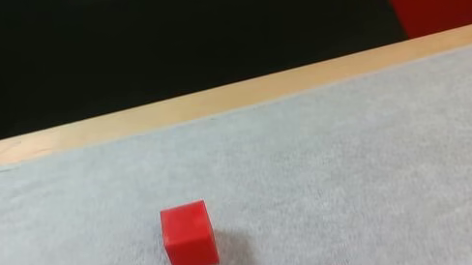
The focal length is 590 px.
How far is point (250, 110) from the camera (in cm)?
61.9
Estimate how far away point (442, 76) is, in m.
0.608
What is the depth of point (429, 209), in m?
0.490
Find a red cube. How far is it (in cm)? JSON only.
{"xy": [188, 236], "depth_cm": 46.0}
